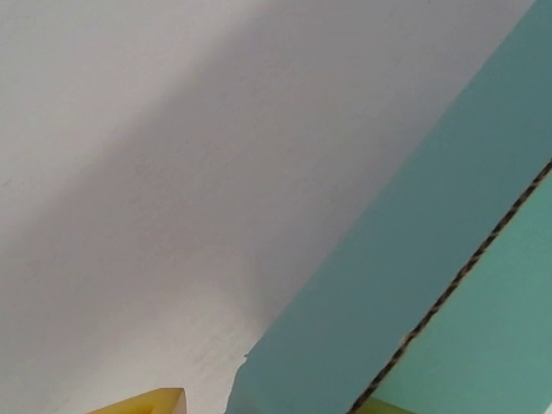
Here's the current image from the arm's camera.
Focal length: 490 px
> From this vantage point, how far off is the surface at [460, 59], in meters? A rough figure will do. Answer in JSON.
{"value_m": 0.22}
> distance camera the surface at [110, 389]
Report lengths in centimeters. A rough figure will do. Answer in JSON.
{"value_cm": 19}
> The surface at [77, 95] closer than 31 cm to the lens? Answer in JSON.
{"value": true}
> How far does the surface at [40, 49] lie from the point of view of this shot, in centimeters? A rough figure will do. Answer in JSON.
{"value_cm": 21}
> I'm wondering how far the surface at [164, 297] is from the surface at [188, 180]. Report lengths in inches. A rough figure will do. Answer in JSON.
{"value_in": 2}
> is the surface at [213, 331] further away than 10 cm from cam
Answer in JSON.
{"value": true}
